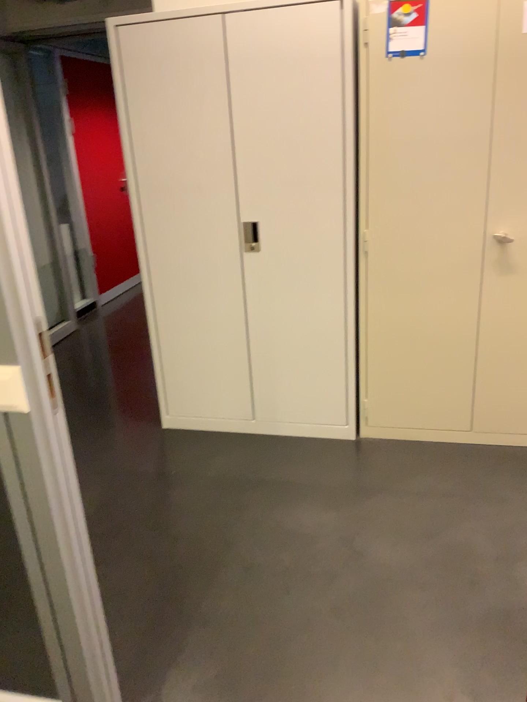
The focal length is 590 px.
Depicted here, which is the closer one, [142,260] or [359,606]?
[359,606]

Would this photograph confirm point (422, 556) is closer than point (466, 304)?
Yes

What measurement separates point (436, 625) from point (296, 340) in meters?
1.34

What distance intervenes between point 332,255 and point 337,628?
4.82 feet

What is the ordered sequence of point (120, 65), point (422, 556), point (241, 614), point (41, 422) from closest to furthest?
point (41, 422)
point (241, 614)
point (422, 556)
point (120, 65)

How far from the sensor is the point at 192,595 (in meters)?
1.92

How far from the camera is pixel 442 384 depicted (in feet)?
8.73

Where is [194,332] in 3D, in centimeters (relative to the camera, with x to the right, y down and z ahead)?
(-32, -6, 282)

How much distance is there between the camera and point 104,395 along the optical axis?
3.46m

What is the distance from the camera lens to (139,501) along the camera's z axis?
95.4 inches

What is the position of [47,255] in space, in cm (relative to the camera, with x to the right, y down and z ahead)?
(-160, -66, 436)

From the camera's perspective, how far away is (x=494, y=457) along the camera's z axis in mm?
2568

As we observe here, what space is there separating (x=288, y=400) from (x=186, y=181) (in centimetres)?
112

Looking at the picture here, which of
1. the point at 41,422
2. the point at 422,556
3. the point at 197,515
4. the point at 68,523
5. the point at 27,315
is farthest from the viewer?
the point at 197,515

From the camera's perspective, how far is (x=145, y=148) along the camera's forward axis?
101 inches

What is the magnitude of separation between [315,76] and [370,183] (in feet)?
1.55

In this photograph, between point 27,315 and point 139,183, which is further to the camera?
point 139,183

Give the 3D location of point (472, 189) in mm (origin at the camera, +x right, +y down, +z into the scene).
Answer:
(840, -618, 2348)

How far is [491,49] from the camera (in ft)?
7.11

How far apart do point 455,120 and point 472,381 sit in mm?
1109

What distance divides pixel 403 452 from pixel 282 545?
2.71ft

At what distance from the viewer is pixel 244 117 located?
2422 millimetres

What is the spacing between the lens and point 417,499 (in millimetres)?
2336
